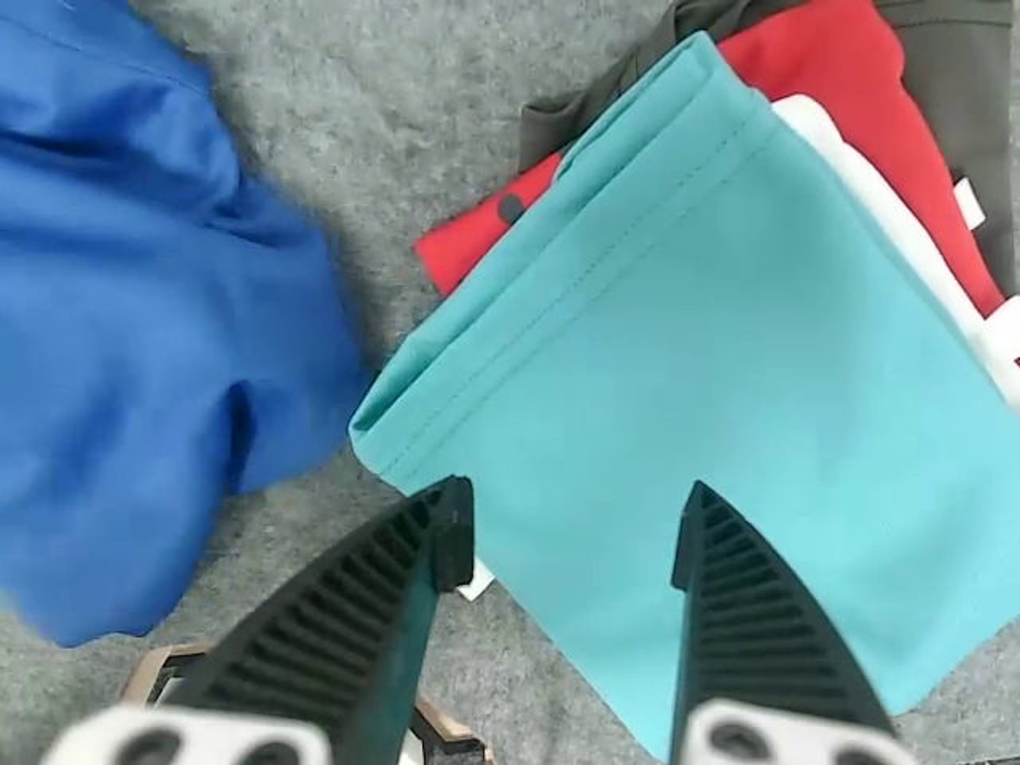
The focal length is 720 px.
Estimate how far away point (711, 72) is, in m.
0.149
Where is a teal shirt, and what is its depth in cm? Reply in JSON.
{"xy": [695, 314], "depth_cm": 17.4}
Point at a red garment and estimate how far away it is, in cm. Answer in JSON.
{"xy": [831, 51], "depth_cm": 19.0}
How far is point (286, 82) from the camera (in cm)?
22.4
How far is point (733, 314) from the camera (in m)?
0.173
